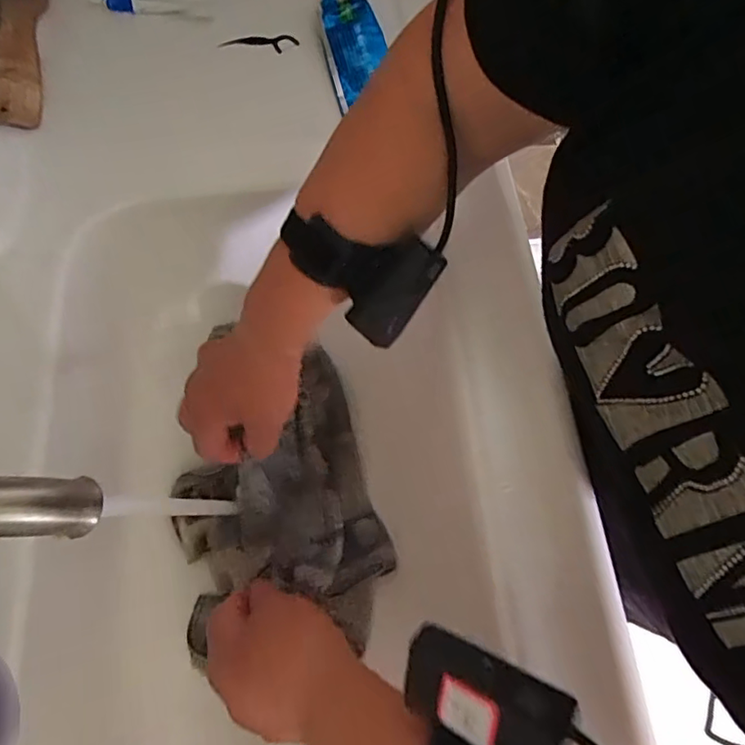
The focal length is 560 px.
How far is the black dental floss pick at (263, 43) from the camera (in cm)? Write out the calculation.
Endpoints: (220, 46), (300, 43)
True span ≈ 7.3 cm
Span in pixels = √((300 − 220)² + (46 − 43)²) = 80 px
Distance from the camera = focal length × true span / span in pixels = 560 × 7.3 / 80 = 51.1 cm
